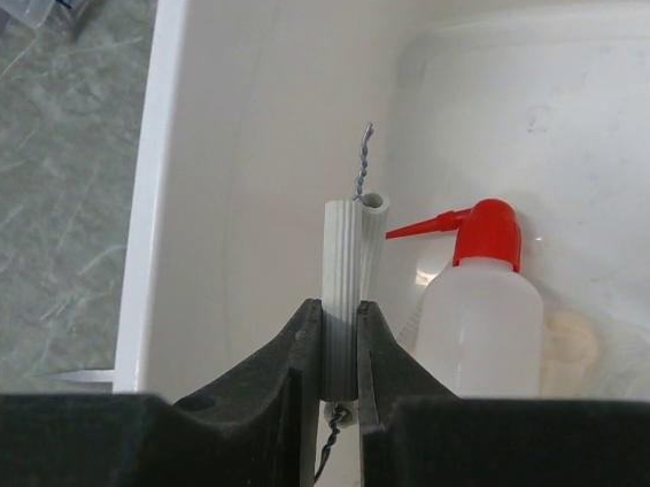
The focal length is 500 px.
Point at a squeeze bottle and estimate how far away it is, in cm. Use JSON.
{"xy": [481, 317], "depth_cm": 23.0}
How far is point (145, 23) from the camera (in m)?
0.404
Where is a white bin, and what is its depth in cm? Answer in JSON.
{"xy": [613, 99], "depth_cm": 27.6}
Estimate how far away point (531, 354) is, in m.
0.230
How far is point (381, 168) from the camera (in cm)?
31.7
